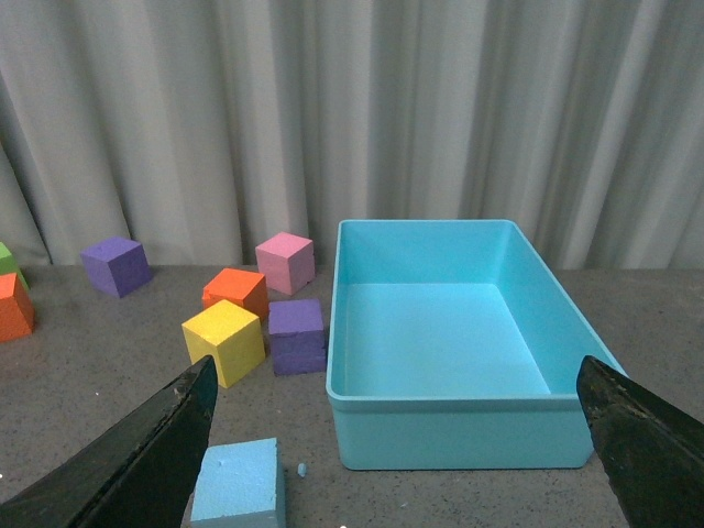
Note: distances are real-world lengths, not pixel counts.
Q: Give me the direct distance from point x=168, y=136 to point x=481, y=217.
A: 49.4 cm.
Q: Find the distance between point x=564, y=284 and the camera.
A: 66.5 cm.
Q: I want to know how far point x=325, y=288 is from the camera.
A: 65.6 cm.
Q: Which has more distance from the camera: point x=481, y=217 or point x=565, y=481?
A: Point x=481, y=217.
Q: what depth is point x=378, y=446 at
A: 36.2 cm.
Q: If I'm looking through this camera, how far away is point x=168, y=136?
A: 61.4 cm.
